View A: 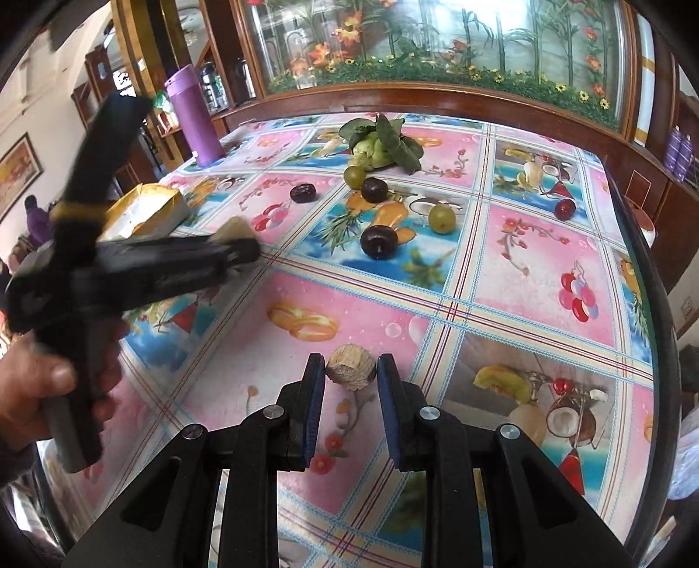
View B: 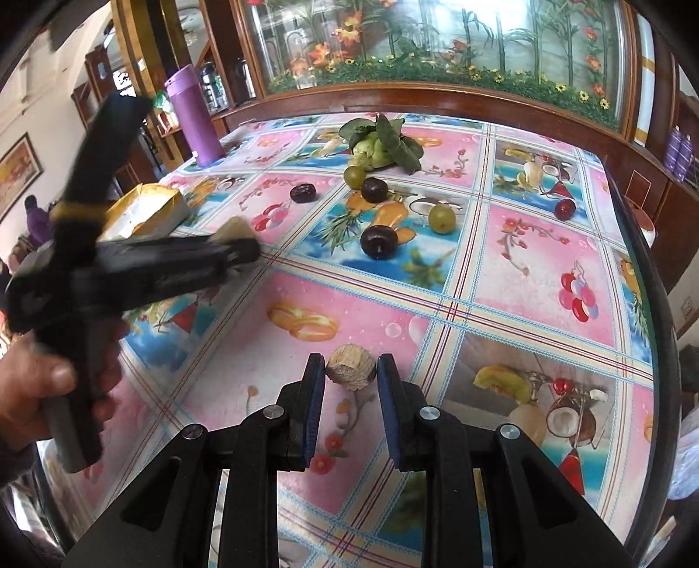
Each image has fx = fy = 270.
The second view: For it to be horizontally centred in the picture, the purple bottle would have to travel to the right.
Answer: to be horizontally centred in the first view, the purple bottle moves right.
